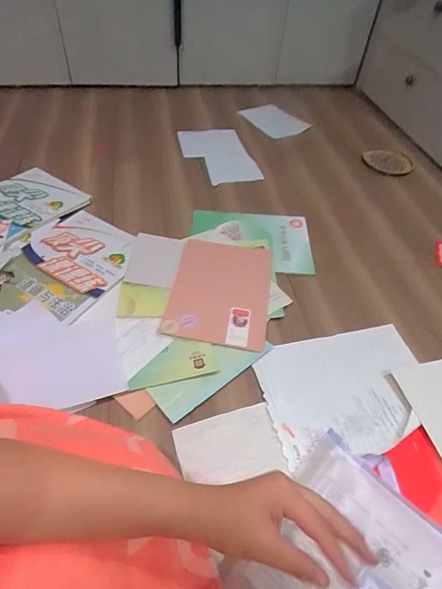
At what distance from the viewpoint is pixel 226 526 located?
0.297m

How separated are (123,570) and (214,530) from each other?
107mm

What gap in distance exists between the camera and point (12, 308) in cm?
63.8

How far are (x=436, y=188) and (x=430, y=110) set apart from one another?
240mm

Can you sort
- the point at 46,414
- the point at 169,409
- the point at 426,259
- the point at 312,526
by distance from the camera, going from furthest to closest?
the point at 426,259, the point at 169,409, the point at 46,414, the point at 312,526

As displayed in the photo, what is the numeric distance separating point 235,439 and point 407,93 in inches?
48.27

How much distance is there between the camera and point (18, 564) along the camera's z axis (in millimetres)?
305

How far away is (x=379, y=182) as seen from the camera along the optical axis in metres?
1.134

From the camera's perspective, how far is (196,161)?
42.44 inches

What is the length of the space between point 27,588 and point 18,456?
0.104 metres

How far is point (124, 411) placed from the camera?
1.836 feet

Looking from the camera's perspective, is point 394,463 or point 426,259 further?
point 426,259

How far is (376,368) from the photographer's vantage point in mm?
637

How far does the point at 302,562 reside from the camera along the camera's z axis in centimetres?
29.6

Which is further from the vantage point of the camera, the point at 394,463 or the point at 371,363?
the point at 371,363

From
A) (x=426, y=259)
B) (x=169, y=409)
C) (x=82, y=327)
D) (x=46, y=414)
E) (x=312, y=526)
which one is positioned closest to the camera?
(x=312, y=526)

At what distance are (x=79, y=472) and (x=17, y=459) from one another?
4.9cm

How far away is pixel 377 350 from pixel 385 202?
2.020 ft

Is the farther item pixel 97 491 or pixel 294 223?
pixel 294 223

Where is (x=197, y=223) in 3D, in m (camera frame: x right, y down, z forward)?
(-0.054, -0.162, 0.865)

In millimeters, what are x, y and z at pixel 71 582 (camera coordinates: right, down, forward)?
(-124, 239, 315)

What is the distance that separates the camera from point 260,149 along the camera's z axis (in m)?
1.186

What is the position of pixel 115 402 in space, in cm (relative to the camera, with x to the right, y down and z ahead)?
(-15.6, 16.0, 56.3)
